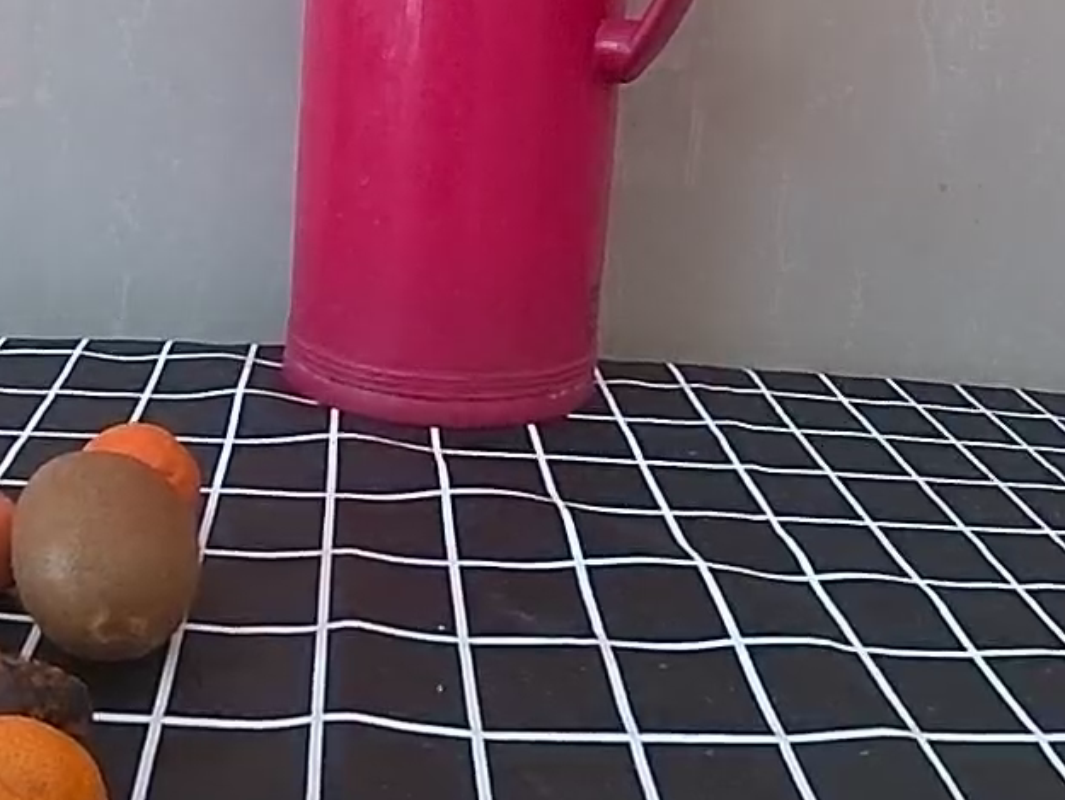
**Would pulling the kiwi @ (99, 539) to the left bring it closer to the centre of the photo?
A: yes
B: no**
B

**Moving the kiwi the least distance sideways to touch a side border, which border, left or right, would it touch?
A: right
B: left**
B

